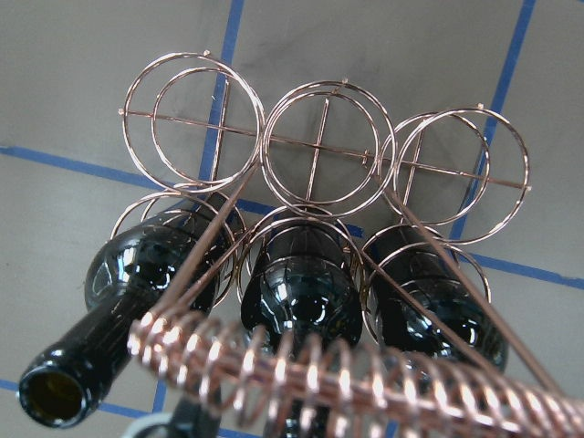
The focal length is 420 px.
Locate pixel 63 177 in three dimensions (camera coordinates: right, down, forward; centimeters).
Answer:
(-21.4, -3.6, 38.5)

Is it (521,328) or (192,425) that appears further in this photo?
(521,328)

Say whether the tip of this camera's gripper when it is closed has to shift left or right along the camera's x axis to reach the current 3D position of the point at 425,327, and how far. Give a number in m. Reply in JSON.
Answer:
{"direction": "right", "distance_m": 0.060}

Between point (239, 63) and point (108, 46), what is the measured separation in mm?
114

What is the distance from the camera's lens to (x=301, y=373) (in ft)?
0.342

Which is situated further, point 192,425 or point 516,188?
point 516,188

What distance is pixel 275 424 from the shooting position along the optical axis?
0.114 meters

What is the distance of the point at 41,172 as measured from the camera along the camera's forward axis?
0.384m

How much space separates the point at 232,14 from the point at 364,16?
11.1 centimetres

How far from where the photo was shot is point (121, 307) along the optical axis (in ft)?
0.629

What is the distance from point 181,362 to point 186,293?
0.345 feet

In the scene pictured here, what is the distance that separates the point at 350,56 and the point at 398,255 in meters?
0.177

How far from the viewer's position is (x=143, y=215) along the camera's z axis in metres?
0.385

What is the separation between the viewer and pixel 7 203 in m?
0.391

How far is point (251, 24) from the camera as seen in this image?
356mm

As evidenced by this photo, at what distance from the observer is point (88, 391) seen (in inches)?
5.71

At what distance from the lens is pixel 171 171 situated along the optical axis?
1.256ft

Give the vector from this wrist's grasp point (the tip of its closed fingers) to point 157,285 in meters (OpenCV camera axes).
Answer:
(-0.084, -0.024, 0.061)

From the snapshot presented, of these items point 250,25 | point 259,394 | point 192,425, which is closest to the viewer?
point 259,394

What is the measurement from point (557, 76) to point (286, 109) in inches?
9.21

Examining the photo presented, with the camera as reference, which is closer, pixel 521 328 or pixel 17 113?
pixel 17 113

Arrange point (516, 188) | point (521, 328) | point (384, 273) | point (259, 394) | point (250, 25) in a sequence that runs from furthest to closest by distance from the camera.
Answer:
point (521, 328), point (516, 188), point (250, 25), point (384, 273), point (259, 394)

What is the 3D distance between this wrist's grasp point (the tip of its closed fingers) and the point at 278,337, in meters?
0.060

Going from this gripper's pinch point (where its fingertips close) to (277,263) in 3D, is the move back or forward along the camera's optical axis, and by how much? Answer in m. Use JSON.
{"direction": "forward", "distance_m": 0.088}

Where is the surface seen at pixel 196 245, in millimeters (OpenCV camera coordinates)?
(-58, 17, 243)

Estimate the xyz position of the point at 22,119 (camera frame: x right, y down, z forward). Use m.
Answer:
(-0.246, -0.087, 0.375)

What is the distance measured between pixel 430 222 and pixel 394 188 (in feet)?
0.195
